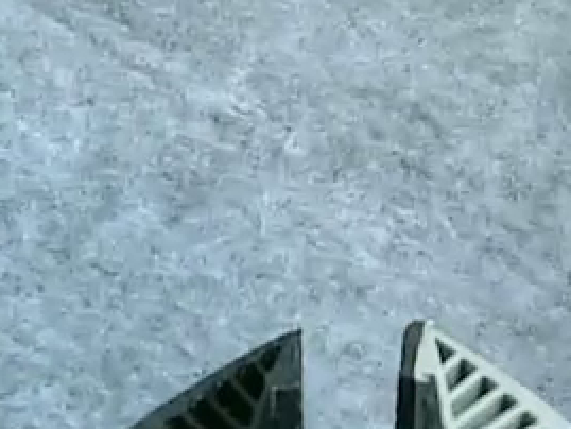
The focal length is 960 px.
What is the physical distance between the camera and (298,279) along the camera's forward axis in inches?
6.94

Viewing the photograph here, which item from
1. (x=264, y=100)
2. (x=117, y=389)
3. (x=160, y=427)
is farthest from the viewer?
(x=264, y=100)

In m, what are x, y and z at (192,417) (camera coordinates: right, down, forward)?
(-0.011, 0.024, 0.112)

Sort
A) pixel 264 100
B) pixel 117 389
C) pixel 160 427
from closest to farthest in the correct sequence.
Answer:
pixel 160 427 → pixel 117 389 → pixel 264 100

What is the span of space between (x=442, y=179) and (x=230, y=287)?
0.154ft

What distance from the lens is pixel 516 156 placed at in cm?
18.9

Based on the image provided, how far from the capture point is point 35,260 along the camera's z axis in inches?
6.80

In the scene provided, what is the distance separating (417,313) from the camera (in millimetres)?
176

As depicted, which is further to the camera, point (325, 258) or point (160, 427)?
point (325, 258)

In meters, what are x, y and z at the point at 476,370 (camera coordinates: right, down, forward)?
(0.024, 0.019, 0.118)

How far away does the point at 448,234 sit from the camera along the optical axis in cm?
18.3

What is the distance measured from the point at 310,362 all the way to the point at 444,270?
0.031m

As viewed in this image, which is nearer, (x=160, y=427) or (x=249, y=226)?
(x=160, y=427)

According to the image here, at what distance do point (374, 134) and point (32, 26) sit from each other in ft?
0.226

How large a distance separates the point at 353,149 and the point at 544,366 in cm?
5.5

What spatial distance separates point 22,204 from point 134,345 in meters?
0.033

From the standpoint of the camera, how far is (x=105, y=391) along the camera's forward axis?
0.167m

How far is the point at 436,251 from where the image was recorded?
18.1 centimetres

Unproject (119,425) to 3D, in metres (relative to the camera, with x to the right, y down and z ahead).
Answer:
(-0.028, 0.036, 0.165)

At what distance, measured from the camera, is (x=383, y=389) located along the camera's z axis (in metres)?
0.171

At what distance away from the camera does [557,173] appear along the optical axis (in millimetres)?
189
